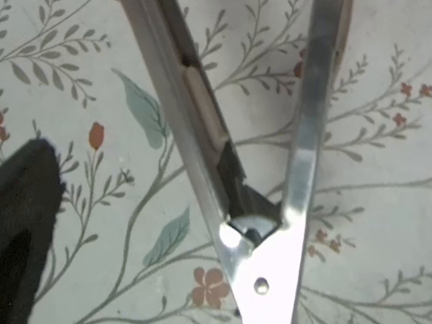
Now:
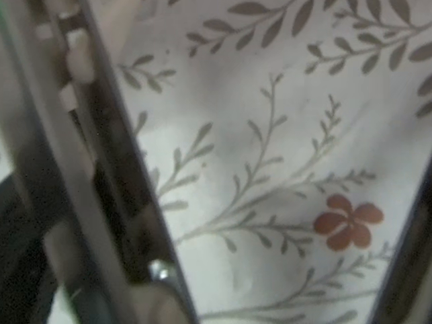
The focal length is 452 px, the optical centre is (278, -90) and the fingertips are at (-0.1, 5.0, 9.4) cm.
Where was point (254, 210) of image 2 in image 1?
[256, 64]
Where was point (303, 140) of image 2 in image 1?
[279, 13]
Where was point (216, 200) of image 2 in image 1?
[233, 60]
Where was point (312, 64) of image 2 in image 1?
out of view
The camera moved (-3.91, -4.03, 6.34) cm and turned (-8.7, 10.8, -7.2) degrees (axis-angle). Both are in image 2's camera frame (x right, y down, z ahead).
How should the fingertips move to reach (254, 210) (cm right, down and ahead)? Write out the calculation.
Match in image 1: (256, 64)
Lens distortion: small
With the camera's turn undone = (256, 64) rotated by (8.7, -10.8, 7.2) degrees = (156, -15)
Disparity in y = -15 - 210 = -225 px
Pixels from centre = -15 - (-90) = 75 px
Depth = (focal length × move down - pixels from centre × move ahead) / disparity = (452 × (-4.03) - 75 × 6.34) / (-225) = (-1821.56 - 475.5) / (-225) = -2297.06 / (-225) = 10.2 cm
Right of the camera ≈ -0.5 cm
Down from the camera ≈ 6.3 cm
Offset = (right, down, depth) - fingertips = (-0.5, 6.3, 10.2) - (-0.1, 5.0, 9.4) = (-0.4, 1.3, 0.8) cm
If I closed now, would that point be between the fingertips? maybe
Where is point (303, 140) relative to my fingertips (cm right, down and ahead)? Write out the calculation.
Match in image 1: (279, 13)
Lens distortion: small
With the camera's turn undone = (279, 13) rotated by (8.7, -10.8, 7.2) degrees = (185, -62)
Disparity in y = -62 - 140 = -202 px
Pixels from centre = -62 - (-90) = 28 px
Depth = (focal length × move down - pixels from centre × move ahead) / disparity = (452 × (-4.03) - 28 × 6.34) / (-202) = (-1821.56 - 177.52) / (-202) = -1999.08 / (-202) = 9.9 cm
Right of the camera ≈ 0.6 cm
Down from the camera ≈ 4.7 cm
Offset = (right, down, depth) - fingertips = (0.6, 4.7, 9.9) - (-0.1, 5.0, 9.4) = (0.7, -0.3, 0.5) cm
If I closed now, would that point be between the fingertips? maybe
